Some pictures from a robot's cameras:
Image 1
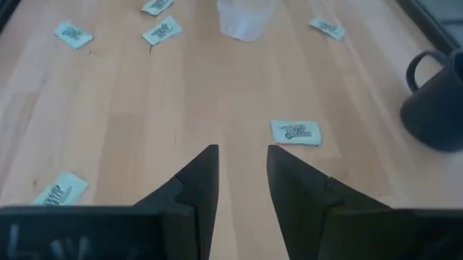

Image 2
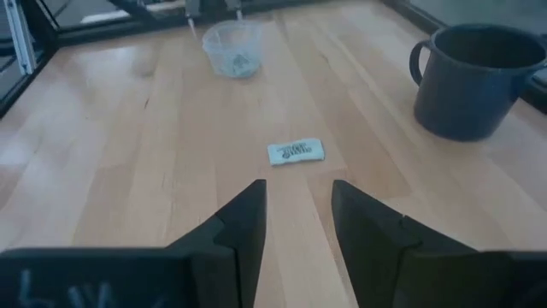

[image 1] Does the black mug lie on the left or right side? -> right
